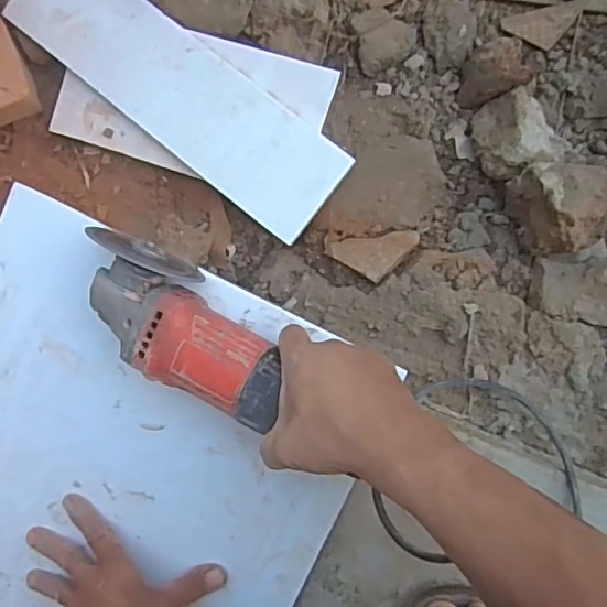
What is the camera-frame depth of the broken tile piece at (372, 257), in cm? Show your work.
Edge pixels: (324, 252), (419, 242)
True span across the view ~ 8.6 cm
Span in pixels = sqrt((419 - 324)**2 + (252 - 242)**2) = 96 px
Focal length ~ 620 px
Distance = focal length * true span / span in pixels = 620 * 8.6 / 96 = 55.5 cm
